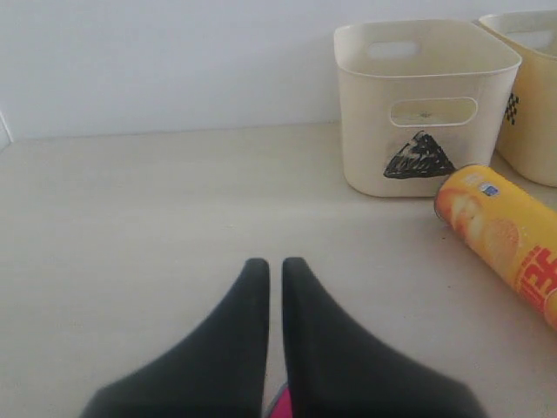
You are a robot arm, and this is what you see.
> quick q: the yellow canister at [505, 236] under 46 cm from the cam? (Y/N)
Y
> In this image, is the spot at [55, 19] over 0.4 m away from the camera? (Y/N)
Y
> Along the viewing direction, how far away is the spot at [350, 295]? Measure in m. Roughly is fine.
0.37
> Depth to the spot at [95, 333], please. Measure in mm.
355
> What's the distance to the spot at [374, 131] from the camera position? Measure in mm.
441
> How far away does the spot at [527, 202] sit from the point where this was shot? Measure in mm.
348
